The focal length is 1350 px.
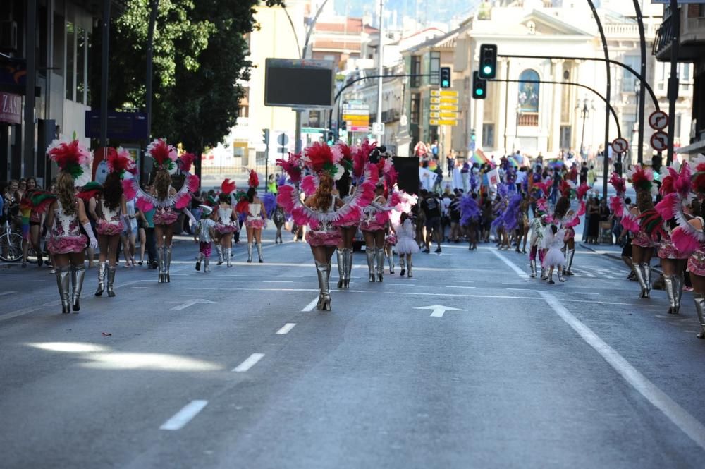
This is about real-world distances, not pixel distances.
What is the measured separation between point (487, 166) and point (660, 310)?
4562 cm

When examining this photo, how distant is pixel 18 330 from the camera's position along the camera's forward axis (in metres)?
15.0

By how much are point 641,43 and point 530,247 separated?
34.9 feet

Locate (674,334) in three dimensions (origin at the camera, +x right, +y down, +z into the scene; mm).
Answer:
(4016, 1249, 16906)

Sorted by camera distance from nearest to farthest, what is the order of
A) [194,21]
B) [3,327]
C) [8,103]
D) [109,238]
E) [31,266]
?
[3,327], [109,238], [31,266], [8,103], [194,21]

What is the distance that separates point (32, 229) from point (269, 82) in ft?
137

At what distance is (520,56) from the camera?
37.6 meters

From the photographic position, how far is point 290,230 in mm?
48719

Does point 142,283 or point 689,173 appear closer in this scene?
point 689,173

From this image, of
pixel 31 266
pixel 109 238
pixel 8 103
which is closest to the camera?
pixel 109 238

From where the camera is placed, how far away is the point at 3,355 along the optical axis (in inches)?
496

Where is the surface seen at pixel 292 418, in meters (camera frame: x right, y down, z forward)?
(-0.42, 1.28, 9.45)

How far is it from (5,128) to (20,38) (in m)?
3.09

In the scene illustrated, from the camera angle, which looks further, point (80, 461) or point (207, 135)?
point (207, 135)

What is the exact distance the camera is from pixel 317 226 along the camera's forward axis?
1853 cm

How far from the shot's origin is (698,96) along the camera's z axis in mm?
50219

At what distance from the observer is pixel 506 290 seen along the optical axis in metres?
23.8

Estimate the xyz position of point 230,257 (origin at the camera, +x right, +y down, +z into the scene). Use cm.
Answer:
(-266, 51, 2944)

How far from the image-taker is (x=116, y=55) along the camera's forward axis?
44906 millimetres

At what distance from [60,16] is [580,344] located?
3128cm

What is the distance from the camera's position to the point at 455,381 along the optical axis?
11.6m

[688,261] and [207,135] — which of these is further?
[207,135]

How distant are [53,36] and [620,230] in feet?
72.2
